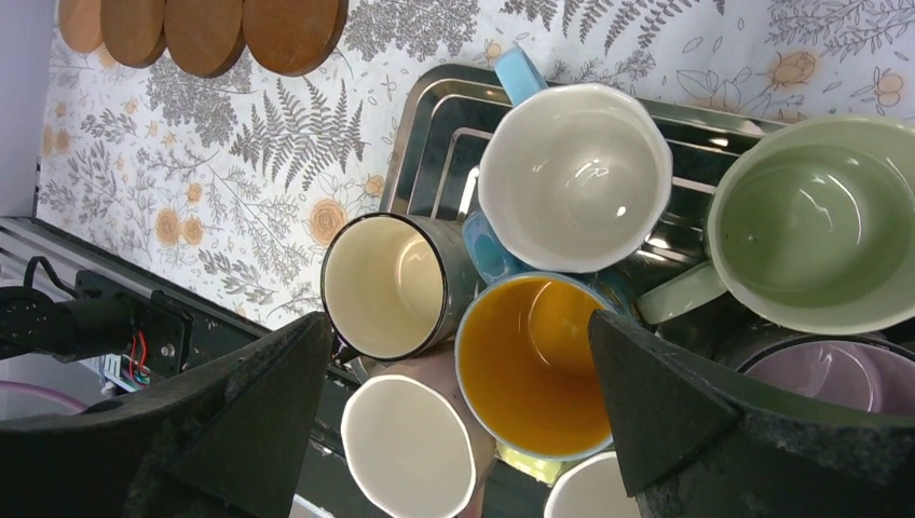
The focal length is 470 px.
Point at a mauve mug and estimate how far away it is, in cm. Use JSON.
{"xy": [842, 378], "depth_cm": 24.7}
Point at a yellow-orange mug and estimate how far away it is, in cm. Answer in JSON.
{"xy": [529, 362], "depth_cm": 29.1}
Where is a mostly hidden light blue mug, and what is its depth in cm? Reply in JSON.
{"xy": [521, 73], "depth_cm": 21.9}
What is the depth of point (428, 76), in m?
0.341
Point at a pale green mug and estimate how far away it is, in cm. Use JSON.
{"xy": [815, 237], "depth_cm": 25.3}
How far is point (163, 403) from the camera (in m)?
0.075
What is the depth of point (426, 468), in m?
0.245
